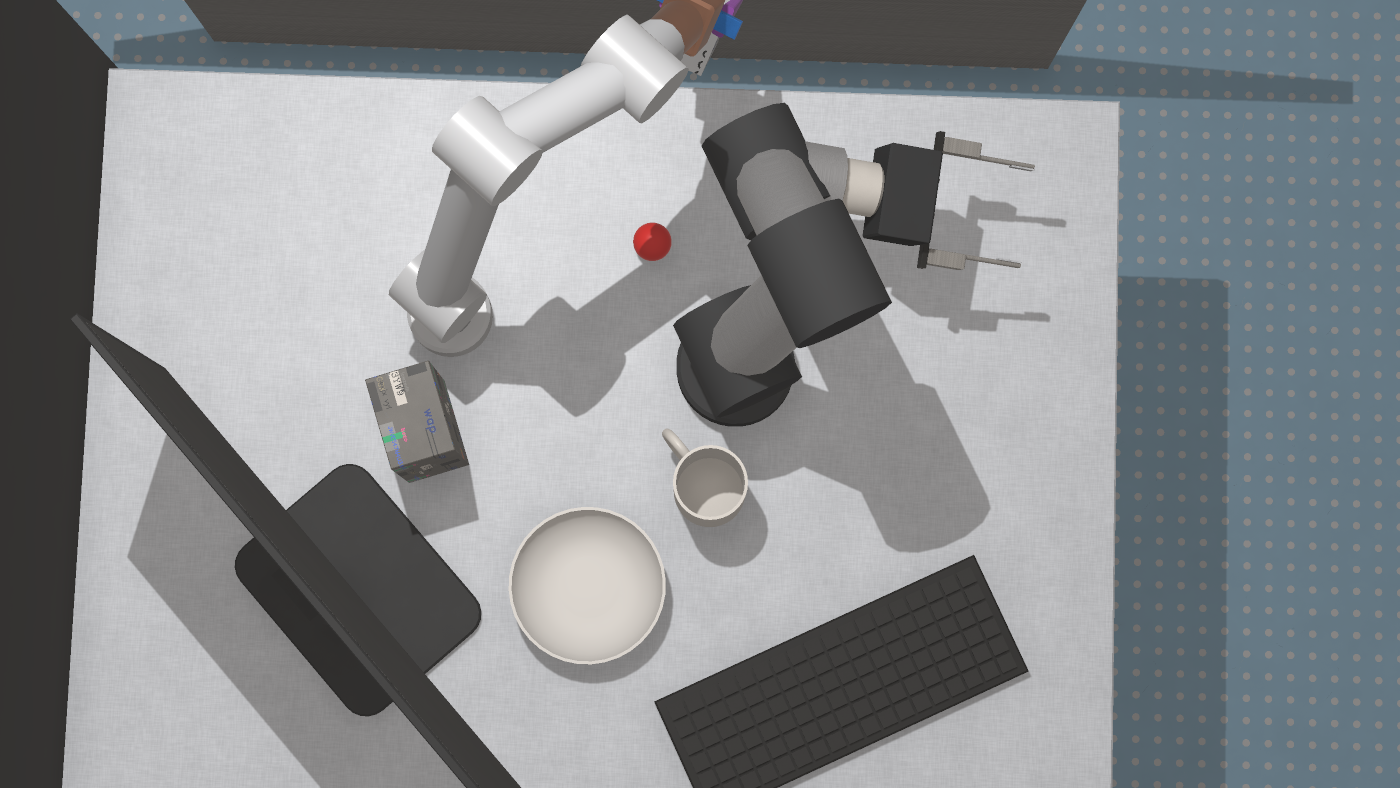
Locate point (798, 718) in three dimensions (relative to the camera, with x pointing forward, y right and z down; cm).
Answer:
(242.5, 9.9, 32.7)

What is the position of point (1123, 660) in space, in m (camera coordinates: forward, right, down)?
(3.052, 0.537, 0.338)

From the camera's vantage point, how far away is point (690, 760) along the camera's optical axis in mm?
2422

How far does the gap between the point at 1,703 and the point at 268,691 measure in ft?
1.023

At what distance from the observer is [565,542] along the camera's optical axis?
2.454 meters

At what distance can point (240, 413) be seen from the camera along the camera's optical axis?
2.478 meters

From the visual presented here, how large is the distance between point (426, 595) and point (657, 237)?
17.10 inches

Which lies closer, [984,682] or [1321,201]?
[984,682]

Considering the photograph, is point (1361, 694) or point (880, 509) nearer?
point (880, 509)

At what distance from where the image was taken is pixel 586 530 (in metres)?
2.451

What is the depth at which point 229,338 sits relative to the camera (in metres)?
2.488

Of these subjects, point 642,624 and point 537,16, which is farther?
point 537,16

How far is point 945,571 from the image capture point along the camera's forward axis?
244.7 cm

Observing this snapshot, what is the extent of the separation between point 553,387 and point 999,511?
1.562 ft

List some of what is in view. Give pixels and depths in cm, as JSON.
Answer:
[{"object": "monitor", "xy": [359, 555], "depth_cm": 245.0}, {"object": "box", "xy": [417, 422], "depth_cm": 232.3}]

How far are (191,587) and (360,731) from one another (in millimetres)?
228

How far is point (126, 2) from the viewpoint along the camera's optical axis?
3.154m

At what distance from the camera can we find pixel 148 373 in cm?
217.9
